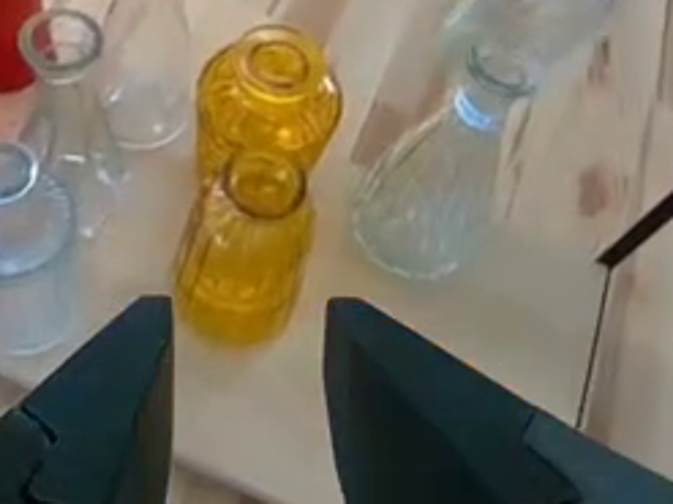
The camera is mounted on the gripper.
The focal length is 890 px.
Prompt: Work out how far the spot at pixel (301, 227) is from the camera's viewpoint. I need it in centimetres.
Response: 38.9cm

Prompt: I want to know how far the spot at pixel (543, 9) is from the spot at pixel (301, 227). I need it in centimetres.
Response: 15.1cm

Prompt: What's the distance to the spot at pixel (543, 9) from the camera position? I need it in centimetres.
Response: 41.8cm

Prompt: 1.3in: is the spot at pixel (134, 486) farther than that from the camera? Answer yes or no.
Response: yes

